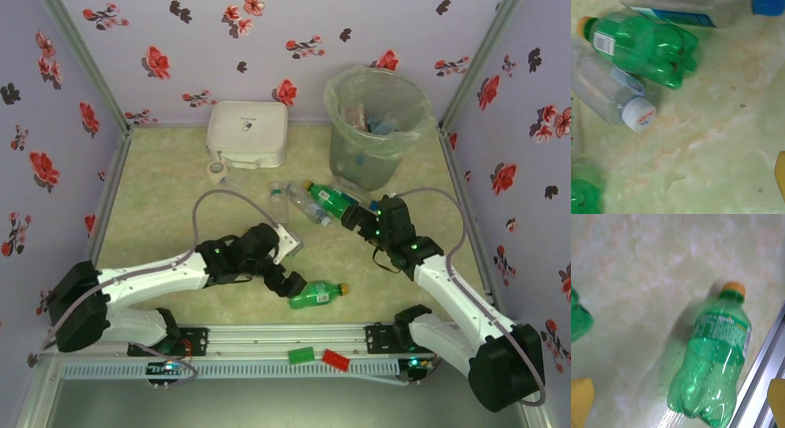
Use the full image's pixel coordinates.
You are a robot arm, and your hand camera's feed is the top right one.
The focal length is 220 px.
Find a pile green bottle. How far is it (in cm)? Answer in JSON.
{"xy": [643, 48], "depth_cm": 20.0}
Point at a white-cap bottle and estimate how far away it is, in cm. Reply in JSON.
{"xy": [601, 85], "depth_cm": 22.6}
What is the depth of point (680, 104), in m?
0.23
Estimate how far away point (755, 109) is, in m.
0.19
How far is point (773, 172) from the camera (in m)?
0.18
